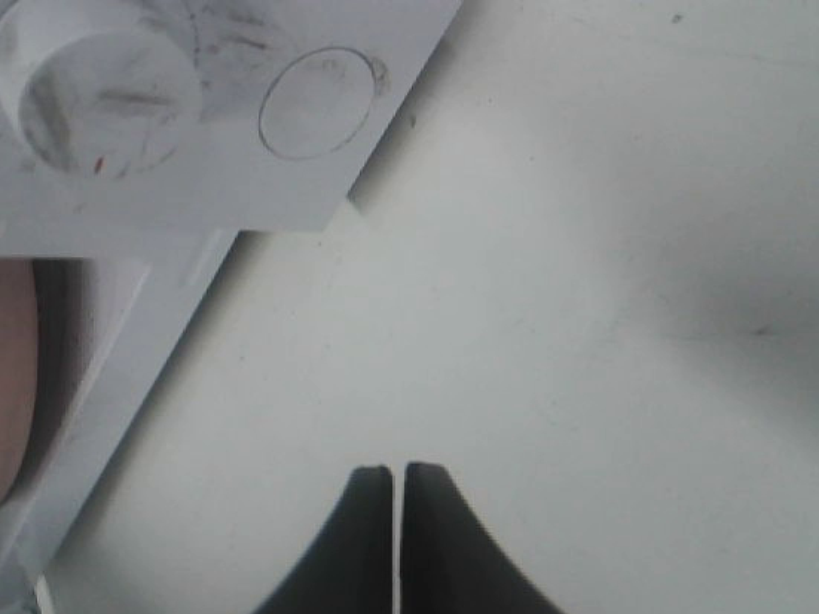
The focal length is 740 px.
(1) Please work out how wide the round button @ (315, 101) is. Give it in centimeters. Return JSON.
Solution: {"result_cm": 3.5}
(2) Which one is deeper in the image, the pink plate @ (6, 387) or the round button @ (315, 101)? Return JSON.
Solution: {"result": "pink plate"}
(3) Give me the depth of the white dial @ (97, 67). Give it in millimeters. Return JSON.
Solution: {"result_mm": 138}
